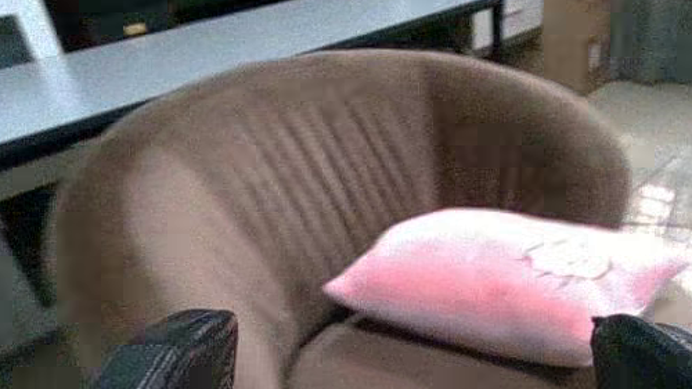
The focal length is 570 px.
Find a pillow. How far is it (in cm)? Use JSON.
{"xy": [492, 281], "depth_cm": 62.1}
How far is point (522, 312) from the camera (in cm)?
59.1
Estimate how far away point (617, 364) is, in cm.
9.5
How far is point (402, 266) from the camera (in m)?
0.705
